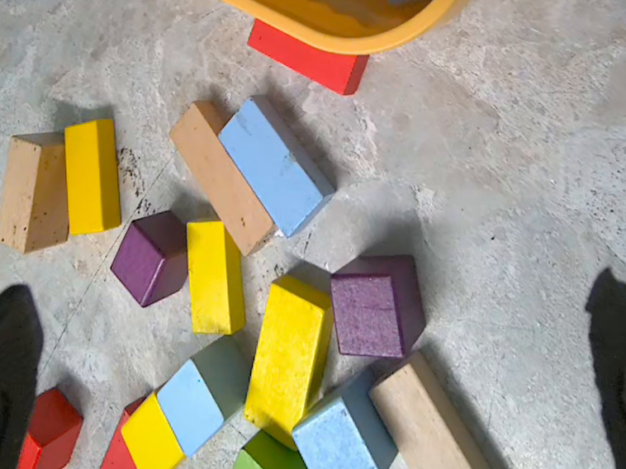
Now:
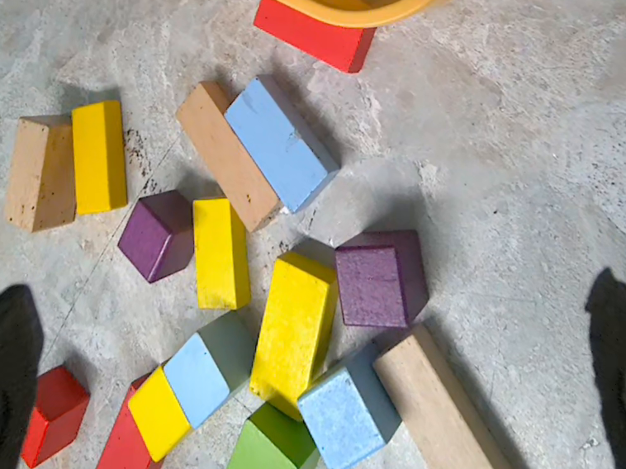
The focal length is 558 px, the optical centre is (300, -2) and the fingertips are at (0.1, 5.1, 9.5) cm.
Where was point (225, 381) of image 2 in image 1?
[218, 409]
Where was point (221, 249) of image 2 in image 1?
[215, 273]
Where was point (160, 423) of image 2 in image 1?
[153, 450]
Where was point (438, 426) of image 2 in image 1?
[435, 457]
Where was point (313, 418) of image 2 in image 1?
[308, 449]
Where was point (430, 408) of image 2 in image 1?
[427, 439]
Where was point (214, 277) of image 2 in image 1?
[208, 300]
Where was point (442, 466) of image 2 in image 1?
out of view
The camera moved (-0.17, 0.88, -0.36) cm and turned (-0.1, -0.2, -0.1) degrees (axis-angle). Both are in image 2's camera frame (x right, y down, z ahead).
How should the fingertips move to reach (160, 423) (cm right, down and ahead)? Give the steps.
Same point in image 1: (153, 450)
Lens distortion: small
With the camera's turn undone = (153, 450) rotated by (0.1, 0.2, 0.1) degrees = (155, 448)
Shift in y = 448 − 423 = 25 px
Pixels from centre = 448 − (-2) = 450 px
Depth = (focal length × move down − pixels from centre × move ahead) ÷ shift = (558 × 0.88 − 450 × (-0.36)) ÷ 25 = (491.04 − (-162)) ÷ 25 = 653.04 ÷ 25 = 26.1 cm
Right of the camera ≈ -6.6 cm
Down from the camera ≈ 18.6 cm
Offset = (right, down, depth) − fingertips = (-6.6, 18.6, 26.1) − (0.1, 5.1, 9.5) = (-6.7, 13.5, 16.6) cm
Is that point where the fingertips would close? no
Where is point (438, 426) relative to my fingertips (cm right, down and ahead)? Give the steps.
Same point in image 1: (435, 457)
Lens distortion: small
With the camera's turn undone = (435, 457) rotated by (0.1, 0.2, 0.1) degrees = (436, 456)
Shift in y = 456 − 426 = 30 px
Pixels from centre = 456 − (-2) = 458 px
Depth = (focal length × move down − pixels from centre × move ahead) ÷ shift = (558 × 0.88 − 458 × (-0.36)) ÷ 30 = (491.04 − (-164.88)) ÷ 30 = 655.92 ÷ 30 = 21.9 cm
Right of the camera ≈ 5.4 cm
Down from the camera ≈ 15.7 cm
Offset = (right, down, depth) − fingertips = (5.4, 15.7, 21.9) − (0.1, 5.1, 9.5) = (5.3, 10.6, 12.4) cm
Is that point where the fingertips would close? no
